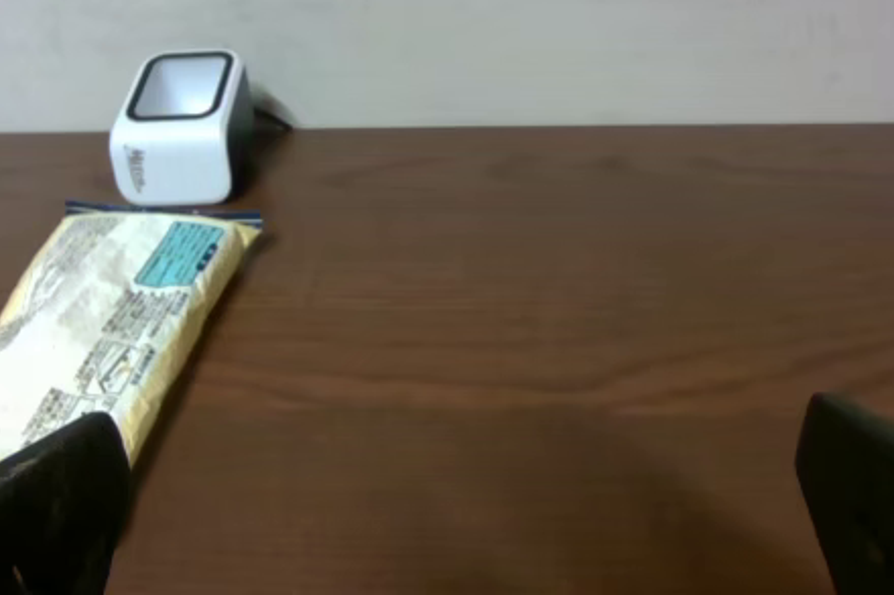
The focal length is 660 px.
> How far to the left or right of where the gripper is pointing is the long packet at (86, 348)? Give it in centimetres. Format: JSON Positive means left.
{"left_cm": 17.9}
> I need the approach-axis distance from the fingertips to the long packet at (86, 348). Give it in centimetres. Format: JSON
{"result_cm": 19.5}
